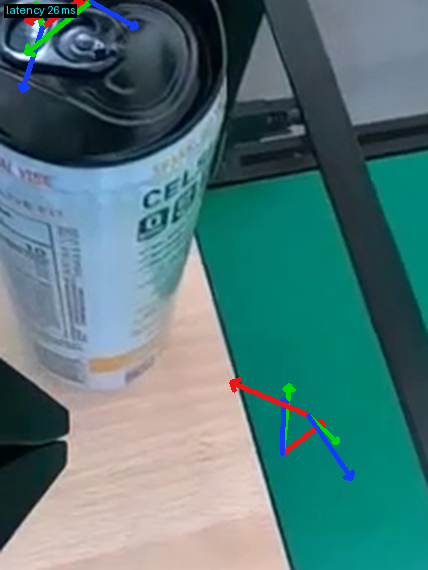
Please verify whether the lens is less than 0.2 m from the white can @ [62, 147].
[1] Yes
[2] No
1

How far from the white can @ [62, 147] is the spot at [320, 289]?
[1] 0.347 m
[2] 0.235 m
2

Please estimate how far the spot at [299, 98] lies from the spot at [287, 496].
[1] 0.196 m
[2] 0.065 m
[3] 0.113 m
1

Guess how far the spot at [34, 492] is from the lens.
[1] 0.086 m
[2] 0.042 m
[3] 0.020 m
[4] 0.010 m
1

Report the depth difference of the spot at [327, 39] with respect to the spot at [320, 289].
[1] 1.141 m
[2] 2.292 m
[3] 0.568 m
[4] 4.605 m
1

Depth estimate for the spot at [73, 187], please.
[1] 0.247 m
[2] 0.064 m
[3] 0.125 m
3

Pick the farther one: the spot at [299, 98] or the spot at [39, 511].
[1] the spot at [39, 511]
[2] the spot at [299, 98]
1

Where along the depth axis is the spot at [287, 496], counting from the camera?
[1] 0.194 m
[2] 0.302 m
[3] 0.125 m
2

